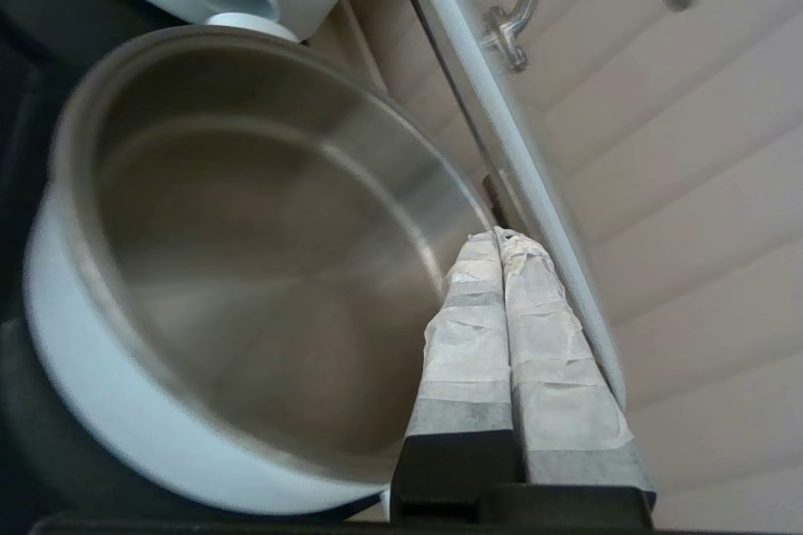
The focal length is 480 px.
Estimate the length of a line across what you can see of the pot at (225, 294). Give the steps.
Real size ≈ 30.6 cm
Edge pixels: (153, 480), (319, 58)
Apparent size = √((319 − 153)² + (480 − 58)²) = 453 px
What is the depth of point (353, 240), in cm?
42.9
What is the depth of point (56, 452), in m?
0.247
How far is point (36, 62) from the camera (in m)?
0.342
